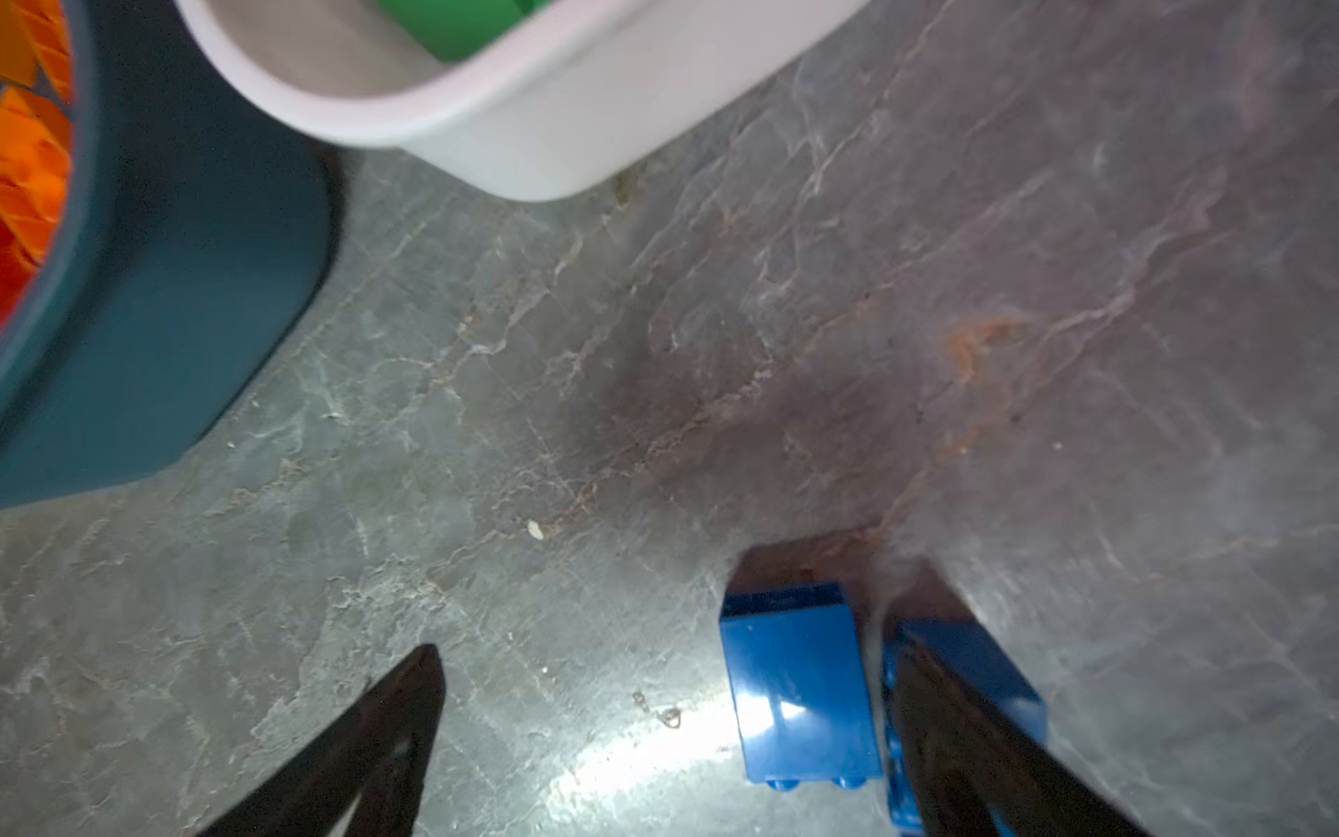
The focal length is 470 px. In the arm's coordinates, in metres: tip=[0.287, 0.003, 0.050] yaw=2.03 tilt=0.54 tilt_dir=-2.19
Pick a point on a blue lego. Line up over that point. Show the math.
Blue lego: at (788, 632)
Where the gripper would land: (694, 597)
Gap right in the image ≈ 0.025 m
Gap up in the image ≈ 0.001 m
Image right, in the arm's axes = (cos(yaw), sin(yaw)) = (cos(2.03), sin(2.03)) = (-0.443, 0.896)
Image up, in the arm's axes = (-sin(yaw), cos(yaw)) = (-0.896, -0.443)
Move = gap right × image right + gap up × image up = 0.025 × (-0.443, 0.896) + 0.001 × (-0.896, -0.443) = (-0.012, 0.022) m
Goal = tip + move = (0.287, 0.003) + (-0.012, 0.022) = (0.275, 0.025) m
Distance to move = √((-0.012)² + 0.022²) = 0.025 m
Lined up before the move (within 0.02 m)? 0.025 ≥ 0.02, so no
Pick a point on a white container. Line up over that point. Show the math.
White container: at (597, 79)
Where the gripper would land: (694, 597)
Gap right in the image ≈ -0.008 m
Gap up in the image ≈ 0.106 m
Image right, in the arm's axes = (cos(yaw), sin(yaw)) = (cos(2.03), sin(2.03)) = (-0.443, 0.896)
Image up, in the arm's axes = (-sin(yaw), cos(yaw)) = (-0.896, -0.443)
Move = gap right × image right + gap up × image up = -0.008 × (-0.443, 0.896) + 0.106 × (-0.896, -0.443) = (-0.091, -0.054) m
Goal = tip + move = (0.287, 0.003) + (-0.091, -0.054) = (0.196, -0.051) m
Distance to move = √((-0.091)² + (-0.054)²) = 0.106 m
Lined up before the move (within 0.02 m)? 0.106 ≥ 0.02, so no
